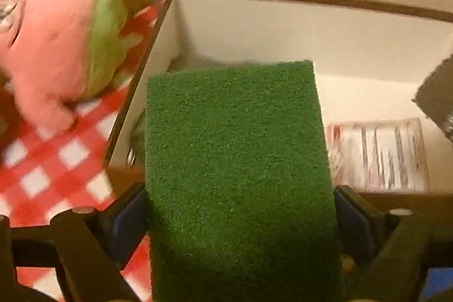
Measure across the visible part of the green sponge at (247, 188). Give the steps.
Physical size ≈ 6.0 cm
Endpoints: (149, 195), (330, 183)
Apparent size = √((330 - 149)² + (195 - 183)²) = 181 px
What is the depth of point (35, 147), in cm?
41.6
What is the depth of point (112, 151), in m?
0.288
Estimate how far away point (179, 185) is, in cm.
13.4
